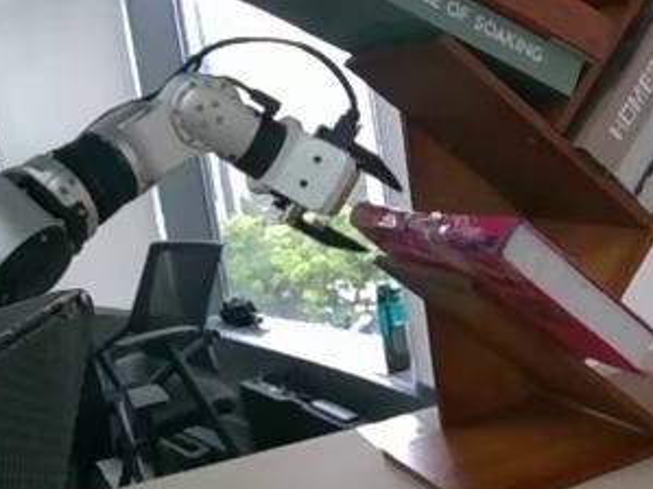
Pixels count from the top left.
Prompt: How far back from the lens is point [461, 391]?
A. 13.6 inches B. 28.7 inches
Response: B. 28.7 inches

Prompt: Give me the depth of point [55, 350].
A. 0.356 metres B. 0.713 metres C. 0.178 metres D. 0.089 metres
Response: D. 0.089 metres

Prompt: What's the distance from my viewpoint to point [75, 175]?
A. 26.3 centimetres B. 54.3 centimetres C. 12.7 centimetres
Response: B. 54.3 centimetres

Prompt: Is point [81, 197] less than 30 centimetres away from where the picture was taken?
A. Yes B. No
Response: B. No

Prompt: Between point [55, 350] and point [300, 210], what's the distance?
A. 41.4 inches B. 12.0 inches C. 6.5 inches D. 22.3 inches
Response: D. 22.3 inches

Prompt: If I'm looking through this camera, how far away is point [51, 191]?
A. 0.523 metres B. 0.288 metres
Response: A. 0.523 metres

